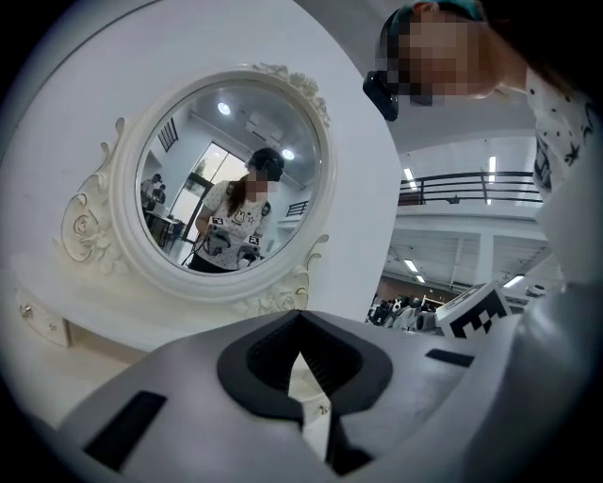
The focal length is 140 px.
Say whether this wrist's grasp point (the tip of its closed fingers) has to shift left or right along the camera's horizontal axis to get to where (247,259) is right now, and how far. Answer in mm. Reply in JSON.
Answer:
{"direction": "left", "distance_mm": 139}

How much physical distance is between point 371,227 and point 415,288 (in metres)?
6.398

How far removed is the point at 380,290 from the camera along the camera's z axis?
5.361m

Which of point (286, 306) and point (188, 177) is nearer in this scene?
point (188, 177)

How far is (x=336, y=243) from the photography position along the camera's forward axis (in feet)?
1.588

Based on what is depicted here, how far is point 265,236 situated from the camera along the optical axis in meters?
0.357

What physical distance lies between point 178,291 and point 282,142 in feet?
1.458

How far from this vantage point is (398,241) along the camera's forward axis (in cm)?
331.6

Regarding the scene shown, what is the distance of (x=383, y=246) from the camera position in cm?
77.5

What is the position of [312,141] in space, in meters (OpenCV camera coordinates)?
(0.035, -0.319, 0.398)

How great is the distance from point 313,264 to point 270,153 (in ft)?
1.114

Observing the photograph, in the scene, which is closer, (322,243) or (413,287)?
(322,243)

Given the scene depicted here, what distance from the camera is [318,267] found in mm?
441

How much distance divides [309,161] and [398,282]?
21.334ft

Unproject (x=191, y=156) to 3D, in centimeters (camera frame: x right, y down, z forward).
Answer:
(-24.6, -19.2, 24.5)

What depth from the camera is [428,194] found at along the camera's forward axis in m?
2.443

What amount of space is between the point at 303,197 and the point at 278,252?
175 mm

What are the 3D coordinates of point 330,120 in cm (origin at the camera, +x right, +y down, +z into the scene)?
(9.4, -39.7, 37.9)

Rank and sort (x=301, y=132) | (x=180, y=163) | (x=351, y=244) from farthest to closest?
1. (x=351, y=244)
2. (x=301, y=132)
3. (x=180, y=163)

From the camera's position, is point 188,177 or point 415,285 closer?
point 188,177

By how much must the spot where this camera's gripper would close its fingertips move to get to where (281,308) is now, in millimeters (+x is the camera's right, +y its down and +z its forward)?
(-60, 121, 235)

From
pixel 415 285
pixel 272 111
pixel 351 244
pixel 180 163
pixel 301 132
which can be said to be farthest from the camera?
pixel 415 285

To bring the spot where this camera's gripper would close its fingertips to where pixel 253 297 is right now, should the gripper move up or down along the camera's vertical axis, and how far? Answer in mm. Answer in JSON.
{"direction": "down", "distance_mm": 84}

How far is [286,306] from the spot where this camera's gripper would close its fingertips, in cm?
27.0

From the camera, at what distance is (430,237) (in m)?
2.295

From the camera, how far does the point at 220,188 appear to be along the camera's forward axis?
0.293 metres

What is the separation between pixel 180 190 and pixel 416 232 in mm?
3297
